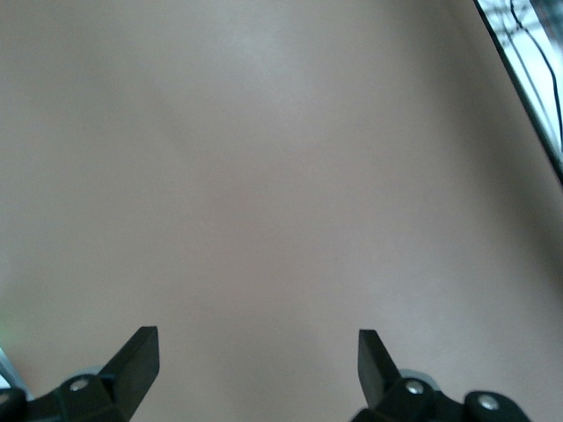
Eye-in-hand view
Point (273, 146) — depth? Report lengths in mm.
527
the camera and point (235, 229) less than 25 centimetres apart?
no
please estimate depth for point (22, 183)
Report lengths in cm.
53.0
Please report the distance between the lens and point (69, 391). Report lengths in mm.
102
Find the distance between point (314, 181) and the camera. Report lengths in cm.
53.2
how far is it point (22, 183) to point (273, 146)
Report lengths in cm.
39.9
